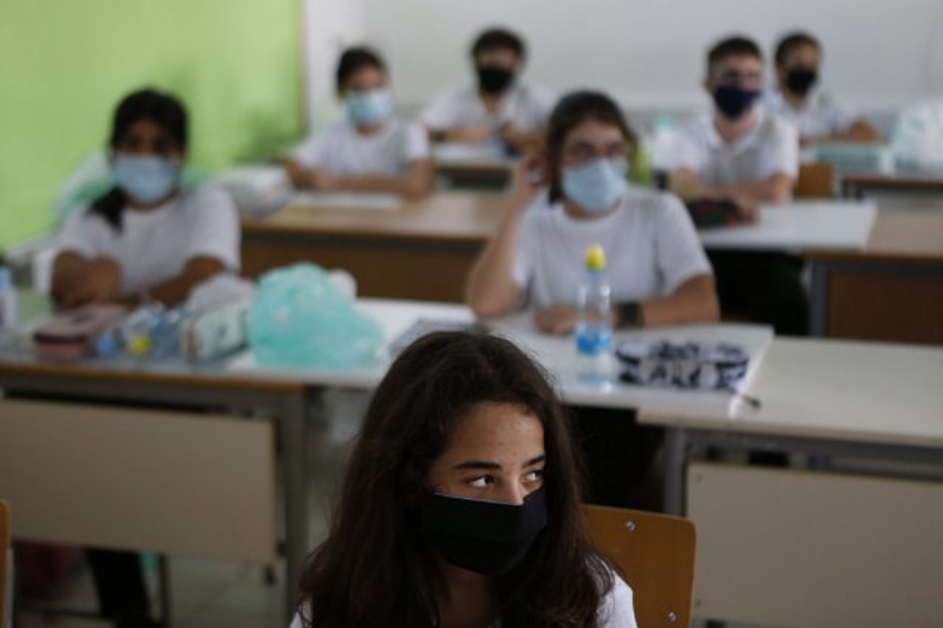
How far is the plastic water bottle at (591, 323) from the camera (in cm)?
294.7
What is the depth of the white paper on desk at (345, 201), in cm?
487.1
